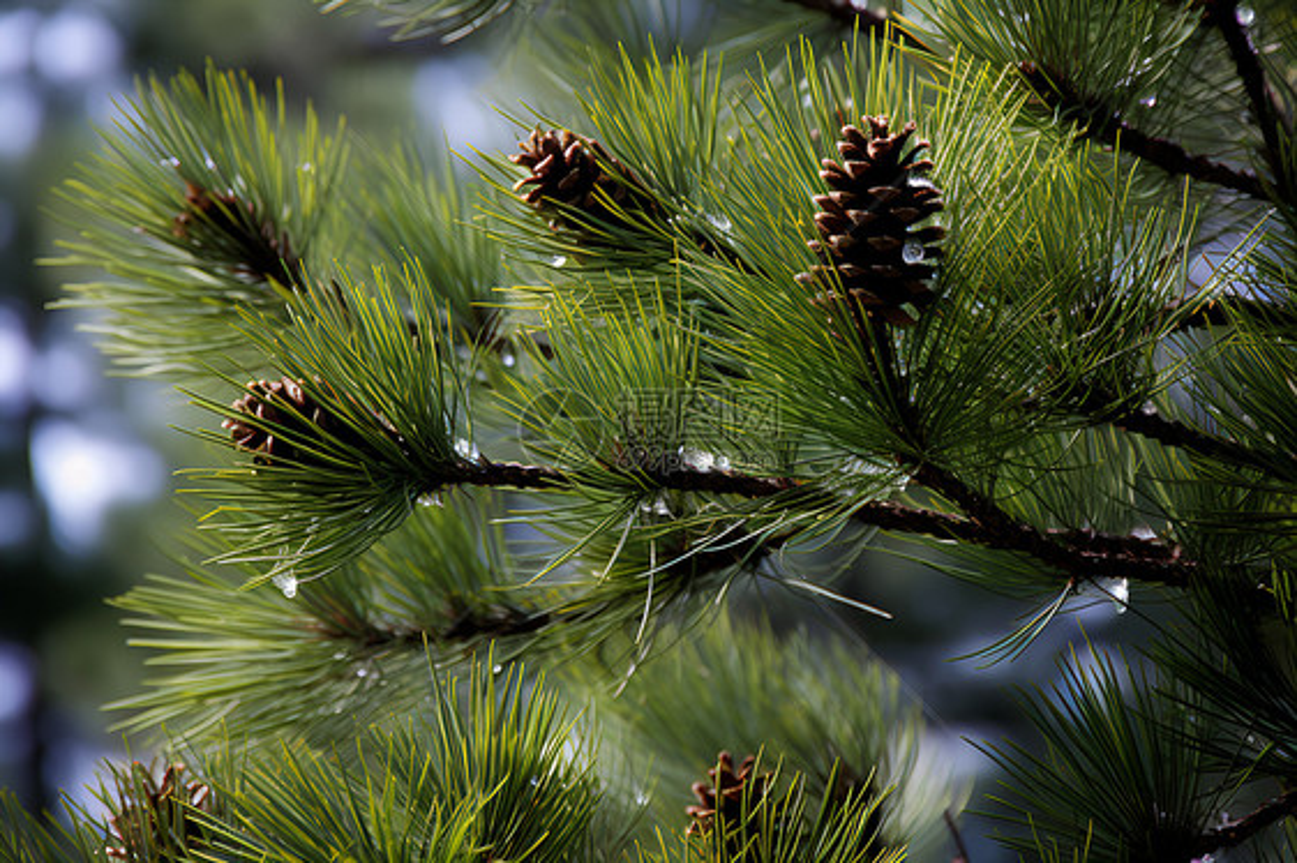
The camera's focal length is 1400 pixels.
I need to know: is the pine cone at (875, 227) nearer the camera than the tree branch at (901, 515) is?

yes

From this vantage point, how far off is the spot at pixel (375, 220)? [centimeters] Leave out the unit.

57.8

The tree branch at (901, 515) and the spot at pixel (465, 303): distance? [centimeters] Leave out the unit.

22.2

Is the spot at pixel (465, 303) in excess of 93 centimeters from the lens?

no

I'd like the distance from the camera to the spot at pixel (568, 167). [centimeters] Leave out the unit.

44.5

